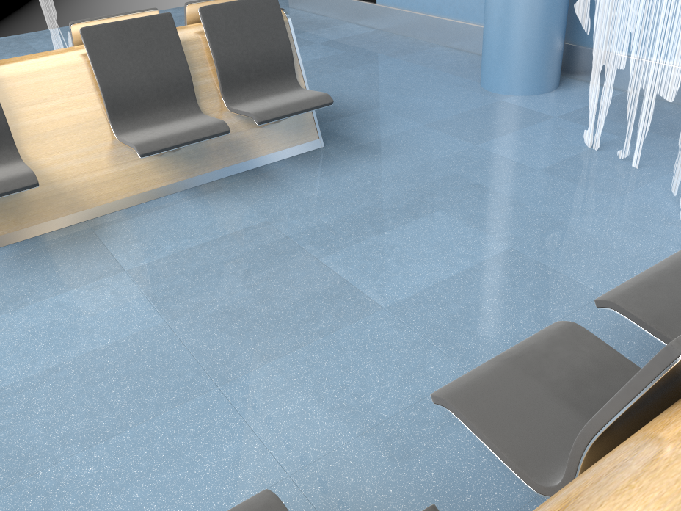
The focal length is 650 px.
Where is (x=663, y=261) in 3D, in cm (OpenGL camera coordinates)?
(105, -2, -210)

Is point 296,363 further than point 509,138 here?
No

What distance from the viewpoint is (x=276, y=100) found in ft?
12.2

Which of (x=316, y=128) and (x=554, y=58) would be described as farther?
(x=554, y=58)

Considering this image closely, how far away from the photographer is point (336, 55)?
604 centimetres

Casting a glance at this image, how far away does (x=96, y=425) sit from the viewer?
7.10 feet

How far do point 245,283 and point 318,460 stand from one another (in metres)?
1.06

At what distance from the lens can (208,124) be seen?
341 cm

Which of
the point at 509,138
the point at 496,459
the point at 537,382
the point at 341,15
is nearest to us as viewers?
the point at 537,382

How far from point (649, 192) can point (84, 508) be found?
116 inches

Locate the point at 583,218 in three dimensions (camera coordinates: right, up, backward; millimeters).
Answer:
(1184, 180, -3155)

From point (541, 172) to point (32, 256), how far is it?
2693 millimetres

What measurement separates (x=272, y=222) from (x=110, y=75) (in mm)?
1144

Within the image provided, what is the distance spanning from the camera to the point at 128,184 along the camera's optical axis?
356cm

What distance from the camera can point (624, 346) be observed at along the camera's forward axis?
2.34m

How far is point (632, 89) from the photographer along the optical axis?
3486mm

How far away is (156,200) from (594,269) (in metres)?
2.30

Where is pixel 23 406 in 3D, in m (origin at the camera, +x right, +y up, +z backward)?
(-1.10, -0.52, -2.27)

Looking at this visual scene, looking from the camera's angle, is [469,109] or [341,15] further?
[341,15]

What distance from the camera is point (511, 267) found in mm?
2825

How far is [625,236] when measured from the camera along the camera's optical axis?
2.99 meters

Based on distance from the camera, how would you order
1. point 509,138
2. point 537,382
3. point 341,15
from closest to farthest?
point 537,382 → point 509,138 → point 341,15

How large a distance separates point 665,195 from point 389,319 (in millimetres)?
1738
